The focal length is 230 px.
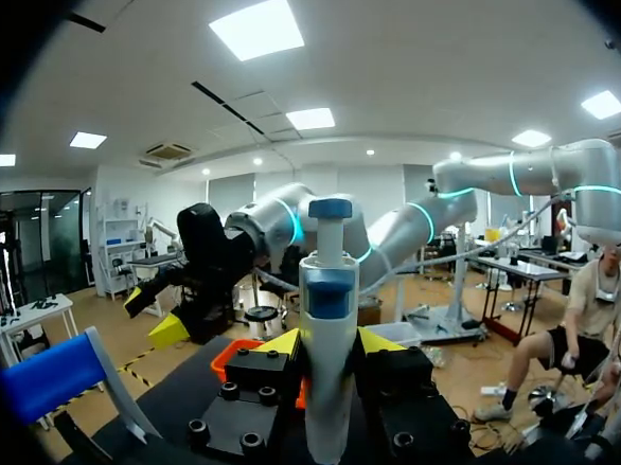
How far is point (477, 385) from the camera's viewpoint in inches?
38.91

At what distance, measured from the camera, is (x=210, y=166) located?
4.651m

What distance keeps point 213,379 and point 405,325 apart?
60.96 inches

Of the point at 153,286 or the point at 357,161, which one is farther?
the point at 357,161

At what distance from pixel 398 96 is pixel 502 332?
2.859 metres

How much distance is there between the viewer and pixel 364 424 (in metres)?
0.319

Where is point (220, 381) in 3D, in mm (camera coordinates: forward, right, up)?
(460, -243, -384)

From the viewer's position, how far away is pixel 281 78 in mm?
1893

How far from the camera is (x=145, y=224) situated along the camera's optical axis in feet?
13.056

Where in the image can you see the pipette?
(329, 332)

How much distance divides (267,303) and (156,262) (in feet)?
5.719

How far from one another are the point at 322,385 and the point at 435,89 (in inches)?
108.51

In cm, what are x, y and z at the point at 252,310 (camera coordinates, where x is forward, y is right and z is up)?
(198.6, -55.4, -73.1)

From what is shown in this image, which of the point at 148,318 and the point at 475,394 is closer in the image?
the point at 475,394

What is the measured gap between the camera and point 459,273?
188.8 centimetres

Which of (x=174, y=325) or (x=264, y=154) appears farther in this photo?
(x=264, y=154)

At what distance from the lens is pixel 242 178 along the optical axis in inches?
226.85

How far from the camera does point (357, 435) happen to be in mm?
289
